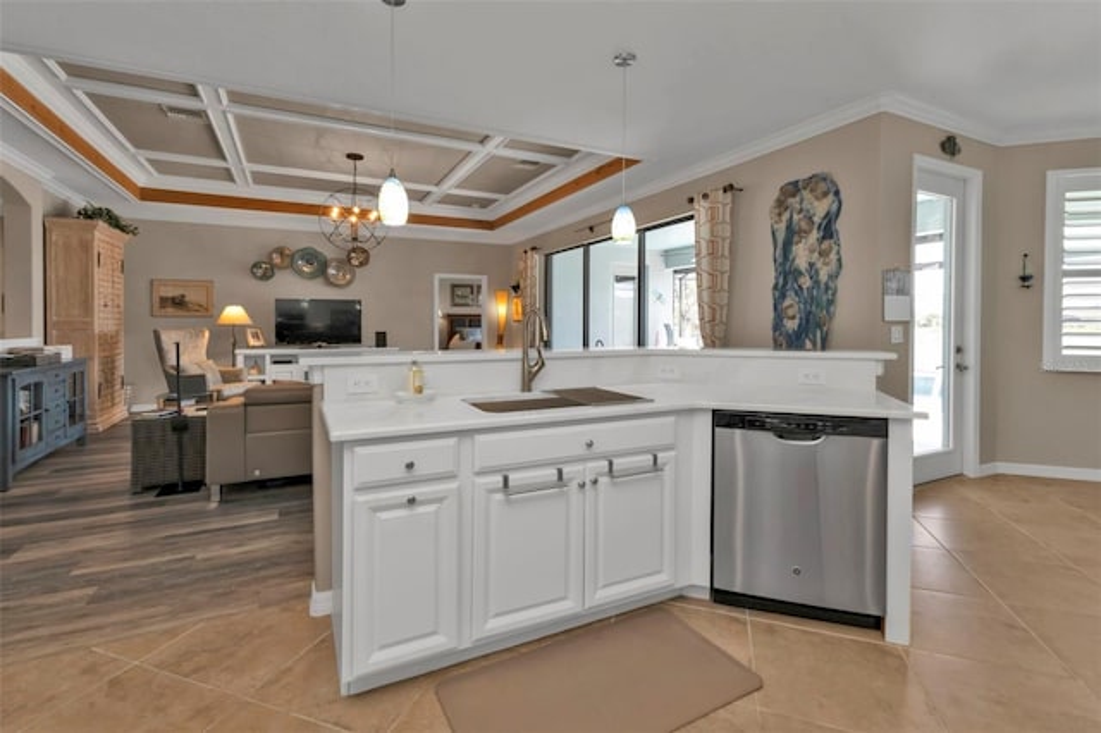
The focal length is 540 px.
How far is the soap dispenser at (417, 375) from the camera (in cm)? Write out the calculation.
Endpoints: (416, 360), (416, 395)
Real size ~ 14.6 cm
Size in pixels = 395 - 360 = 35 px
Depth = focal length * real size / size in pixels = 540 * 14.6 / 35 = 225.3 cm
